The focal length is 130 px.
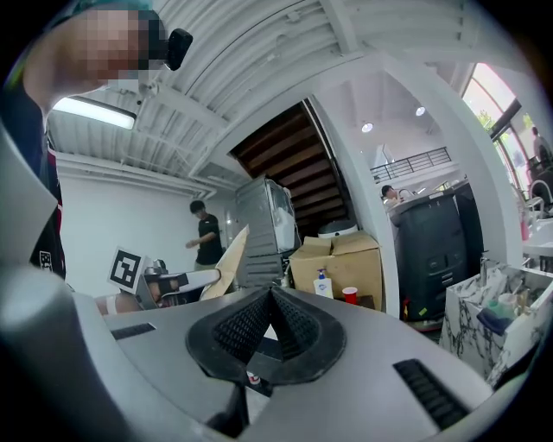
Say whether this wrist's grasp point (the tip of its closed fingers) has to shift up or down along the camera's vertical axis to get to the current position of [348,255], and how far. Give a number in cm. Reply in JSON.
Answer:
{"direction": "down", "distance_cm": 13.2}

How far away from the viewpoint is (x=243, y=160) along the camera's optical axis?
6.337 feet

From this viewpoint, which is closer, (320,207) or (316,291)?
(316,291)

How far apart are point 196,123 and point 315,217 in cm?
256.3

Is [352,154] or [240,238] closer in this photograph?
[240,238]

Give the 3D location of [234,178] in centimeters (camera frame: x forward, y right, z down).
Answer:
(248.3, -84.6, -83.0)

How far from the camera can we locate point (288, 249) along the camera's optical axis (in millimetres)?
1264

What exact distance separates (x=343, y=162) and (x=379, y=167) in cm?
560.3

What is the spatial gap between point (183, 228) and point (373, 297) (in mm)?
2773

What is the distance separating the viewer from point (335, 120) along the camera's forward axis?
2.997 feet

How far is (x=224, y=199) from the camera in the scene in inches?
120.43

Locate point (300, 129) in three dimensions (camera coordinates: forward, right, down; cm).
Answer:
(153.6, 31.4, -121.9)

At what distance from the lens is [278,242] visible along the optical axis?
3.940ft

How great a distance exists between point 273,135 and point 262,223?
120.8cm

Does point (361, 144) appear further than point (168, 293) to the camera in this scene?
Yes

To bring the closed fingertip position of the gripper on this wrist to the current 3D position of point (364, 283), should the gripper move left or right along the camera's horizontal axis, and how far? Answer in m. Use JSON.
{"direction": "right", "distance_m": 0.463}

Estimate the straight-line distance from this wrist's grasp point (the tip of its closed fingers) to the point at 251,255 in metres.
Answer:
1.281

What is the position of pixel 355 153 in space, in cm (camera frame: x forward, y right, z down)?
(82.3, 58.4, -49.4)

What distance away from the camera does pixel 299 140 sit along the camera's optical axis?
1.576 m

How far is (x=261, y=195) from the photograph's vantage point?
1322 millimetres

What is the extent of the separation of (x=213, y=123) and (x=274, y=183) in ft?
3.425

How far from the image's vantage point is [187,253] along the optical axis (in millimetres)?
2062

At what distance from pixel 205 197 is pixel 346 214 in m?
2.855

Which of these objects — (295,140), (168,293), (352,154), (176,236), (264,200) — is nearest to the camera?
(168,293)

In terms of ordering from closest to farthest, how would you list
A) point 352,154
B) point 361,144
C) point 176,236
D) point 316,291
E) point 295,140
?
point 316,291 → point 352,154 → point 295,140 → point 176,236 → point 361,144

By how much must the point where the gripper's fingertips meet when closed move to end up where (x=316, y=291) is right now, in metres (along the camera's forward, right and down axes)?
(0.511, 0.215, 0.322)

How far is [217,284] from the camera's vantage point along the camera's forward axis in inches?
8.59
